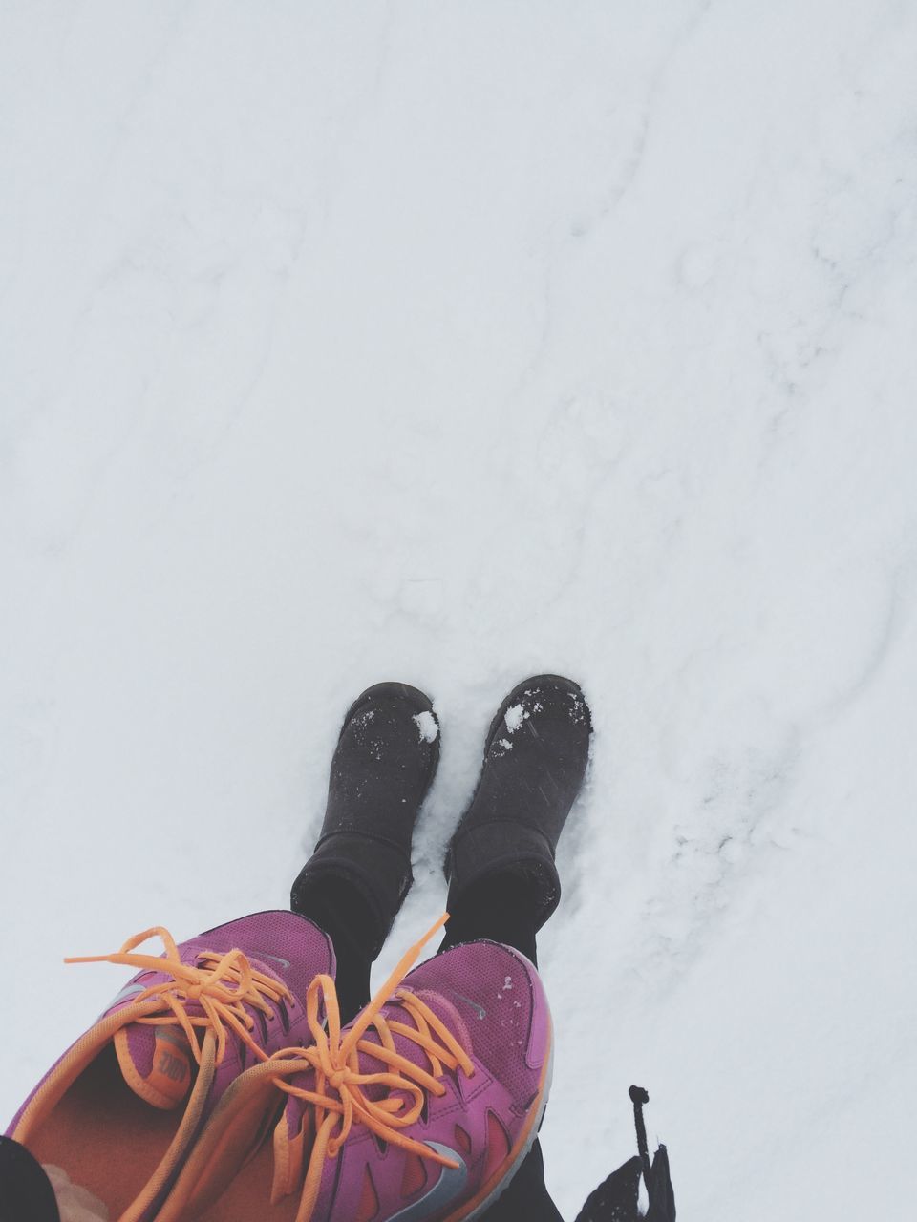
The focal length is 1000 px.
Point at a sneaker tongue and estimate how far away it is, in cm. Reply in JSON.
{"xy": [156, 1063], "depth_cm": 57.6}
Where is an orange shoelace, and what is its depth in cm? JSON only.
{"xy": [201, 989], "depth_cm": 63.5}
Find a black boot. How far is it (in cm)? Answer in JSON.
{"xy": [370, 815], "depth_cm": 82.2}
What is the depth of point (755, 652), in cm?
80.5
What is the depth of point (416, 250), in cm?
85.1
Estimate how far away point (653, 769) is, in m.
0.822
